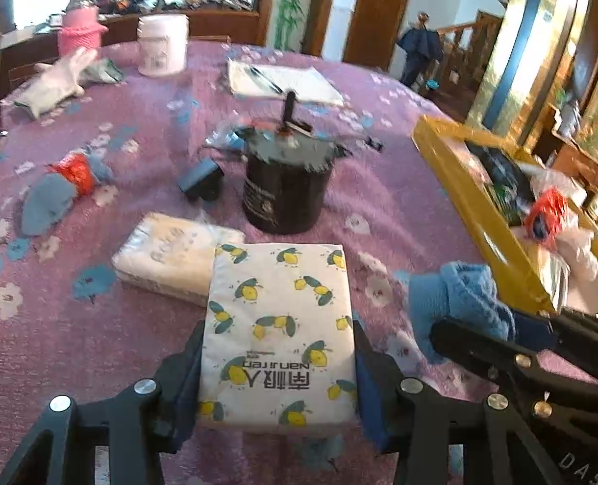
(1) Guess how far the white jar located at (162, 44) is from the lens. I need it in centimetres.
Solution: 37.7 cm
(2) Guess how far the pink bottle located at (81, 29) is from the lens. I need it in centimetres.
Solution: 30.4 cm
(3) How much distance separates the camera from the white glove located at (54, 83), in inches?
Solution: 10.9 in
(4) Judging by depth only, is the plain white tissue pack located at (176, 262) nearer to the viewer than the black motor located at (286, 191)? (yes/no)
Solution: Yes
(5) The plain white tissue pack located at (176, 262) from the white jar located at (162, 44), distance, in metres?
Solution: 0.436 m
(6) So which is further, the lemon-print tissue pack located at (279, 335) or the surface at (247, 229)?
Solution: The surface at (247, 229)
